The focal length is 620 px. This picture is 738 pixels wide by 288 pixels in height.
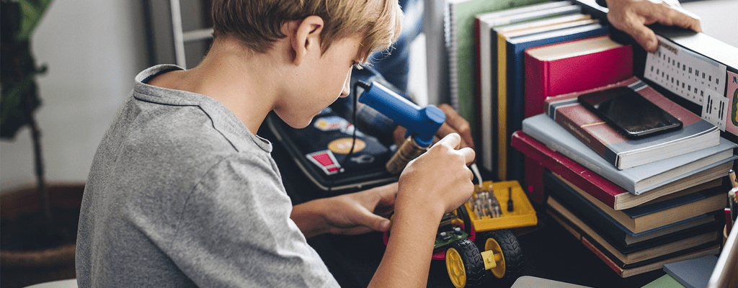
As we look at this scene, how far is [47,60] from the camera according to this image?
2342 millimetres

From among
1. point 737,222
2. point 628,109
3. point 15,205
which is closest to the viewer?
point 737,222

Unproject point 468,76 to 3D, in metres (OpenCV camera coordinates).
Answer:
(0.21, -0.14, 1.29)

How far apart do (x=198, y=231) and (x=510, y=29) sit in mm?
727

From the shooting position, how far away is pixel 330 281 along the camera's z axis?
2.55 ft

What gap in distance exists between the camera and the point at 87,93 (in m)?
2.44

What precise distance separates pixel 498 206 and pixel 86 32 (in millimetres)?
1904

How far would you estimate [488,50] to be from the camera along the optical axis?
3.95 feet

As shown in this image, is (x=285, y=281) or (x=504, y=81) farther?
(x=504, y=81)

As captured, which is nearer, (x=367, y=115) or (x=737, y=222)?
(x=737, y=222)

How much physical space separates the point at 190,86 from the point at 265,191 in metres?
0.19

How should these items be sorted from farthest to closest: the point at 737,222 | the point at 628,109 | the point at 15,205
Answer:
the point at 15,205 > the point at 628,109 > the point at 737,222

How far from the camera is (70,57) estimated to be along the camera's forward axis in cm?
237

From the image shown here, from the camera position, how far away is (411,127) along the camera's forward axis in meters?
1.12

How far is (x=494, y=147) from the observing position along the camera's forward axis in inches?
50.4

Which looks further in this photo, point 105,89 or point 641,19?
point 105,89

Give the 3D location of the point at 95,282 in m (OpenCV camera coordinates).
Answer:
(-0.35, 0.18, 0.79)

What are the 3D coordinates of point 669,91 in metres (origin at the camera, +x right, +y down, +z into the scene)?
(0.51, -0.09, 1.04)

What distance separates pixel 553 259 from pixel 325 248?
40 cm

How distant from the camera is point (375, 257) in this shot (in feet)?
3.38

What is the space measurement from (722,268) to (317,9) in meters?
0.54

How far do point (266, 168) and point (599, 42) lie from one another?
2.30 feet

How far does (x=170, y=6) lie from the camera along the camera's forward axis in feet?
7.18
